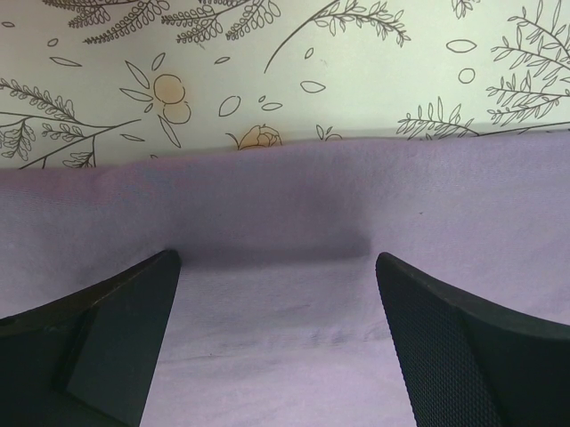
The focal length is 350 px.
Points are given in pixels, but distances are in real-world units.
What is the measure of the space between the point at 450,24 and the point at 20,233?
0.588ft

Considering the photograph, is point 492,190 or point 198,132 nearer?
point 198,132

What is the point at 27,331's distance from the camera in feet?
0.21

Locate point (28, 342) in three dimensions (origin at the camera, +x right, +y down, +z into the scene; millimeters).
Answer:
(-45, 22, 61)

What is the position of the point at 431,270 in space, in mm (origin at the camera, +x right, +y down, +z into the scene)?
(76, 27, 172)

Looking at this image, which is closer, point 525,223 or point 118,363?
point 118,363

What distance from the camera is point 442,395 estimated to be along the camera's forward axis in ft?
0.29

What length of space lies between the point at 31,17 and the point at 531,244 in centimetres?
22.6

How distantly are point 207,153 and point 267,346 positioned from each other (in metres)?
0.11

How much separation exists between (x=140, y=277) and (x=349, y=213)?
0.09 metres

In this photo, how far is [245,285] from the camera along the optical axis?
0.16 meters

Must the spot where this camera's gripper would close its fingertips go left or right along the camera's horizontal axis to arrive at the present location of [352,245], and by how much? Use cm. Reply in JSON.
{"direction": "right", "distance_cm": 3.5}

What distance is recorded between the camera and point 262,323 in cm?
17.3

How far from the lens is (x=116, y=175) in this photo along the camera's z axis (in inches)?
5.19

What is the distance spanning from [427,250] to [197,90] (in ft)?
0.41

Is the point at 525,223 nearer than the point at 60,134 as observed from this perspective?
No

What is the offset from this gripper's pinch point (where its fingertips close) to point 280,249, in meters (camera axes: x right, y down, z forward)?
(0.003, -0.004, 0.005)

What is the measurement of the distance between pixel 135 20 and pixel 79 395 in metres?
0.11

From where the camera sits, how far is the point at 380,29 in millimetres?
119

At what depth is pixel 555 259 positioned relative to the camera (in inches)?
7.03

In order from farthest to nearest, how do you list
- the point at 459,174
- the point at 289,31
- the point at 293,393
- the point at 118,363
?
the point at 293,393 → the point at 459,174 → the point at 289,31 → the point at 118,363

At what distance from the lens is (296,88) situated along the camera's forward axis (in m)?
0.12

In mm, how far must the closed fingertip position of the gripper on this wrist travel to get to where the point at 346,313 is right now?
55

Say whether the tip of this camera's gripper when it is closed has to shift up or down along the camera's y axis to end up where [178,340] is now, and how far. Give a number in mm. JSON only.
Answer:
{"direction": "down", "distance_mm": 43}

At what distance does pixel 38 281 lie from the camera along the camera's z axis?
14.7cm

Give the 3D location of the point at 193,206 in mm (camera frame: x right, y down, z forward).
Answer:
(-34, -4, 141)

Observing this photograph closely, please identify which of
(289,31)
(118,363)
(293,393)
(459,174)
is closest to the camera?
(118,363)
